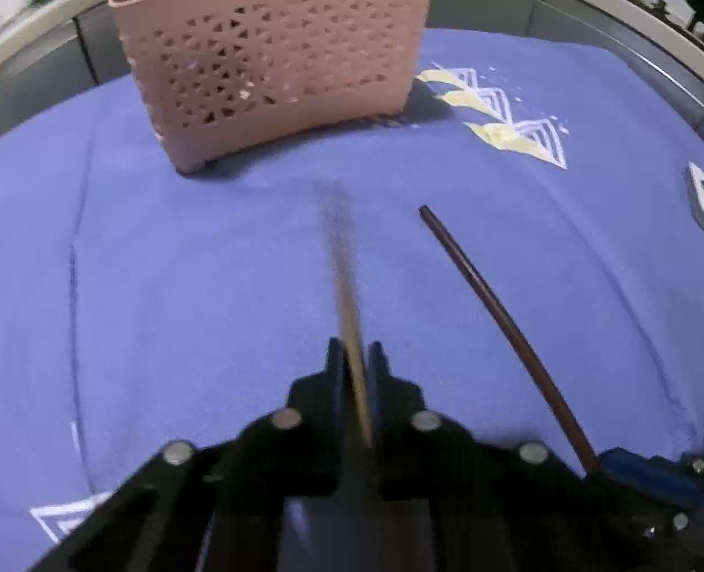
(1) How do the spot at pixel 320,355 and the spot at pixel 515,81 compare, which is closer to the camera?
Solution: Going with the spot at pixel 320,355.
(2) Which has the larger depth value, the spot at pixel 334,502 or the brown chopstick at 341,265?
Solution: the brown chopstick at 341,265
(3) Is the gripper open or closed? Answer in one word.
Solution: Closed
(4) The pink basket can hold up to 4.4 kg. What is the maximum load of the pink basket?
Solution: The pink basket can hold up to 4.4 kg.
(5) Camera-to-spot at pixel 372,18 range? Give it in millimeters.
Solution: 137 millimeters from the camera.
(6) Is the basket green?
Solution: No, the basket is pink.
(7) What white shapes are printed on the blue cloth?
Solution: Nested triangle outlines
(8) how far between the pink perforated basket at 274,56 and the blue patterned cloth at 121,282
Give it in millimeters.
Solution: Roughly 129 millimeters.
